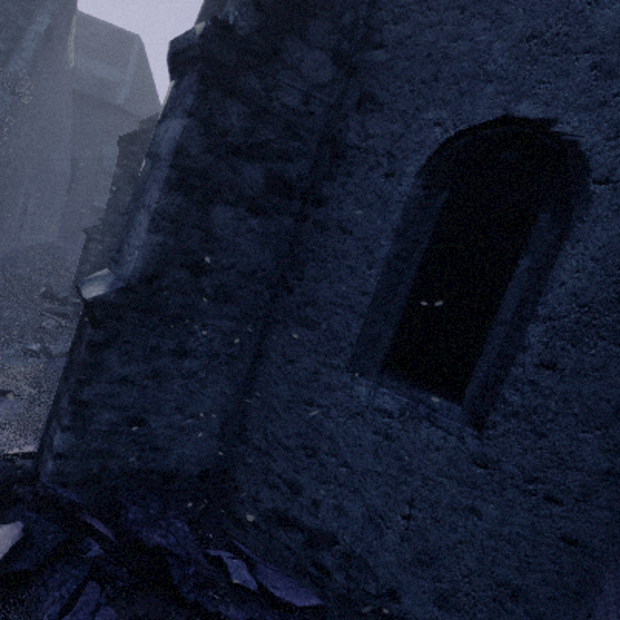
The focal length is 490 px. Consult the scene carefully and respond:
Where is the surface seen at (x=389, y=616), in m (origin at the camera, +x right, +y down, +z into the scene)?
(0.51, 2.09, 3.42)

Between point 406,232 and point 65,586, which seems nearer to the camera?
point 65,586

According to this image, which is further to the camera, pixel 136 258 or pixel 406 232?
pixel 406 232

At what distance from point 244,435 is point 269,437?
0.25m

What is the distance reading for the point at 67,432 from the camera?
321 cm

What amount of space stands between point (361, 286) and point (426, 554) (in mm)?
1851

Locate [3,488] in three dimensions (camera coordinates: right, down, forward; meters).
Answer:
(-2.22, 1.30, 3.26)

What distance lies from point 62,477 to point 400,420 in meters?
2.41

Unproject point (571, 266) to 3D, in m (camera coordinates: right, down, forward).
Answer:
(1.47, -0.25, 3.11)

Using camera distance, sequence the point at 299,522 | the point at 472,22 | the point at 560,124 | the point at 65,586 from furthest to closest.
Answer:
the point at 299,522
the point at 472,22
the point at 560,124
the point at 65,586

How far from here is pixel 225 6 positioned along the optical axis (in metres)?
9.67

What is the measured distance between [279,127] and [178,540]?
3016 mm

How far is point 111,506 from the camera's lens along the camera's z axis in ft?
11.4

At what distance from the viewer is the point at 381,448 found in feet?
11.6

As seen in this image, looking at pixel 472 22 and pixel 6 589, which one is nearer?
pixel 6 589

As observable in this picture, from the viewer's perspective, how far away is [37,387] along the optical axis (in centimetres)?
583

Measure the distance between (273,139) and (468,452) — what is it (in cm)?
249

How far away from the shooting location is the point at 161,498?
12.2 ft

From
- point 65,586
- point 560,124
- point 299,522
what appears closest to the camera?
point 65,586

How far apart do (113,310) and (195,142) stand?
4.11 feet

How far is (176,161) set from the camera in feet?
10.4

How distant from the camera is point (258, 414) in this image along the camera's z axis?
4.04 meters

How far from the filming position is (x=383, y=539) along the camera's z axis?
3.48 meters
